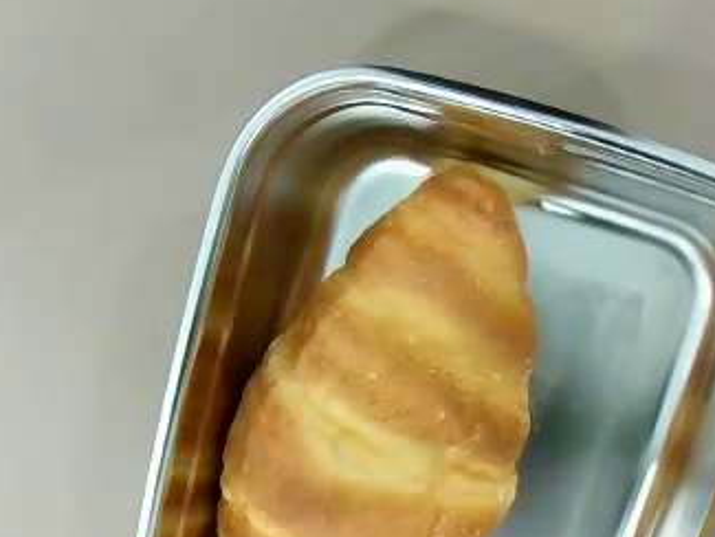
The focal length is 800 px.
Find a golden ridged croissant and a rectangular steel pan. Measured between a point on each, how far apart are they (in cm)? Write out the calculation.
Golden ridged croissant: pixel (377, 417), depth ≈ 16.9 cm
Rectangular steel pan: pixel (700, 452), depth ≈ 18.5 cm
Difference across the image ≈ 7.9 cm
Depth difference = 18.5 - 16.9 = 1.6 cm
Total distance = √(difference across the image² + depth difference²) = √(7.9² + 1.6²) = 8.1 cm
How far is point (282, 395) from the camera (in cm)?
17.4
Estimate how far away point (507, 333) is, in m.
0.176
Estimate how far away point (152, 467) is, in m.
0.170
